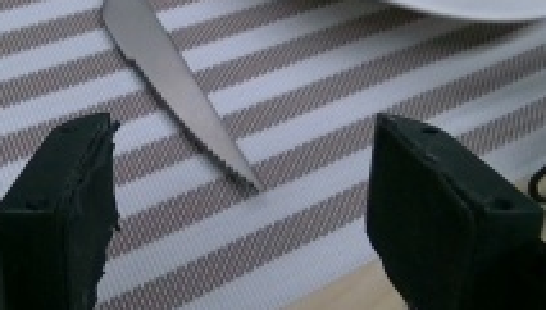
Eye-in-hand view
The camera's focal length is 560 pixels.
How far is the knife at [149, 34] from me, looking through this camera?
Depth: 21.8 cm.
Between the surface at [221, 277] and the surface at [55, 21], which is at greater depth?
I'd go with the surface at [55, 21].
depth of the surface at [108, 26]
It's 21.6 cm away.
